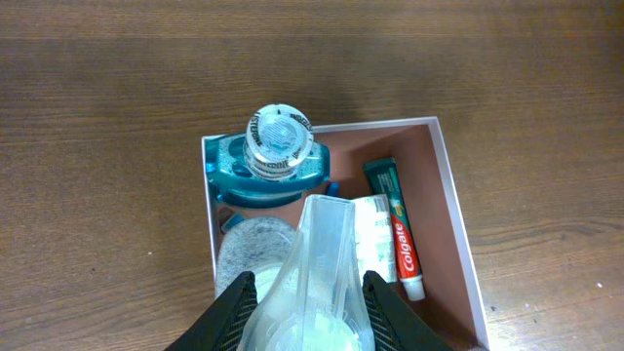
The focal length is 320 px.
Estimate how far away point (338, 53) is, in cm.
36.9
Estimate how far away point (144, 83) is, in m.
0.314
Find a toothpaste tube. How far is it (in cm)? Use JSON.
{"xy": [380, 170], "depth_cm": 33.7}
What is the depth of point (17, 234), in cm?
26.5
